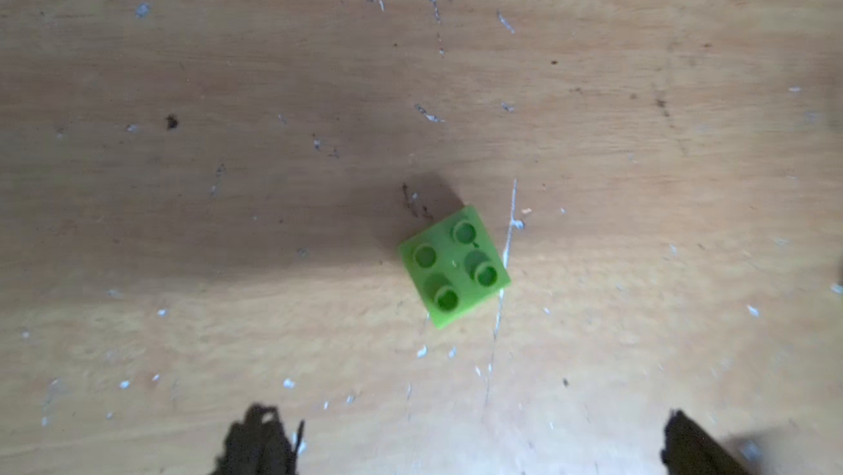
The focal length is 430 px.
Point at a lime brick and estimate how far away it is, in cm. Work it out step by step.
Position in the image: (455, 265)
Edge pixels: (432, 223), (475, 306)
Size in the image = sqrt((475 - 432)**2 + (306 - 223)**2) = 93 px
Real size ~ 3.2 cm
Depth = focal length * real size / size in the image = 430 * 3.2 / 93 = 14.8 cm
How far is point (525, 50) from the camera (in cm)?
18.7
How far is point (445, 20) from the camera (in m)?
0.182
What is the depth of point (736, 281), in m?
0.197
